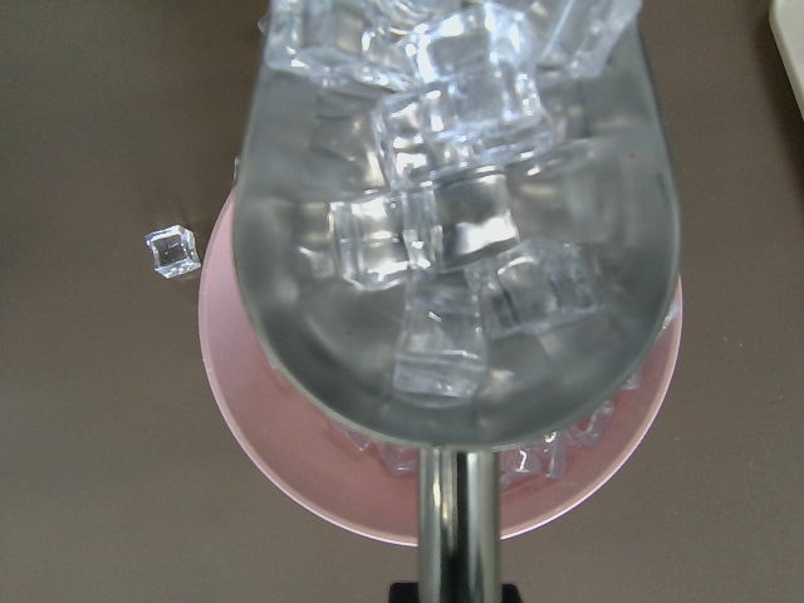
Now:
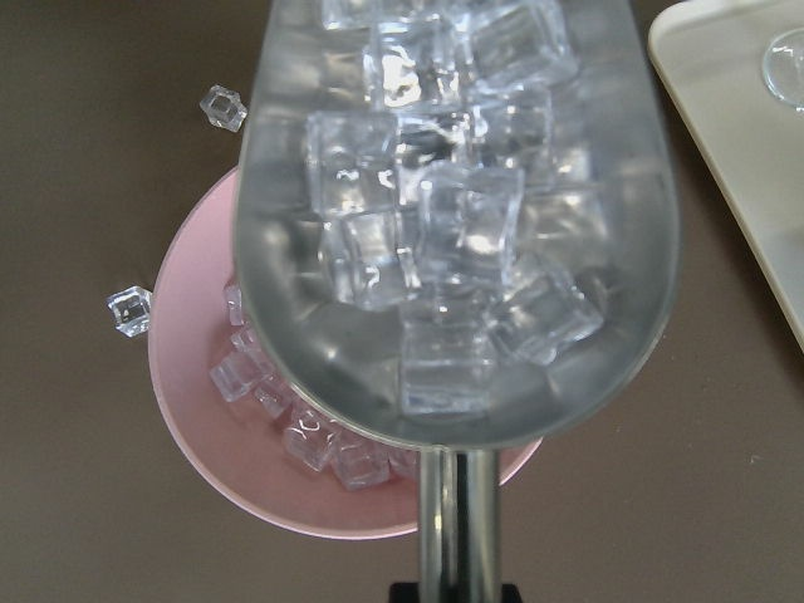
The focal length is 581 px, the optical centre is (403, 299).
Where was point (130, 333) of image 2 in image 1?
[167, 275]
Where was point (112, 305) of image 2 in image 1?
[150, 243]
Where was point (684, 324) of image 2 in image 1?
[759, 333]
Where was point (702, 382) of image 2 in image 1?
[770, 397]
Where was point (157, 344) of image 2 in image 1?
[208, 308]
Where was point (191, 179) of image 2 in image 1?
[241, 110]
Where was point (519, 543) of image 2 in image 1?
[556, 539]
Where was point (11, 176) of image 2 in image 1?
[46, 85]
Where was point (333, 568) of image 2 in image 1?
[363, 541]
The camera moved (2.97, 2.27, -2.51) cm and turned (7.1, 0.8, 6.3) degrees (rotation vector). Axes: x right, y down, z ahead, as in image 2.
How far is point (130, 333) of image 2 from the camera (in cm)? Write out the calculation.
Same point in image 1: (167, 275)
Lens distortion: small
Without the rotation = (167, 275) rotated by (-7.1, -0.8, -6.3) degrees = (159, 374)
Parallax in y = 374 − 333 = 41 px
Pixels from centre = 374 − 299 = 75 px
Depth = (focal length × move down − pixels from centre × move ahead) ÷ parallax = (581 × 2.27 − 75 × (-2.51)) ÷ 41 = (1318.87 − (-188.25)) ÷ 41 = 1507.12 ÷ 41 = 36.8 cm
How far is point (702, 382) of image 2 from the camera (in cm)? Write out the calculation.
Same point in image 1: (770, 397)
Lens distortion: small
Without the rotation = (770, 397) rotated by (-7.1, -0.8, -6.3) degrees = (780, 430)
Parallax in x = 780 − 702 = 78 px
Pixels from centre = 780 − 403 = 377 px
Depth = (focal length × move right − pixels from centre × move ahead) ÷ parallax = (581 × 2.97 − 377 × (-2.51)) ÷ 78 = (1725.57 − (-946.27)) ÷ 78 = 2671.84 ÷ 78 = 34.3 cm
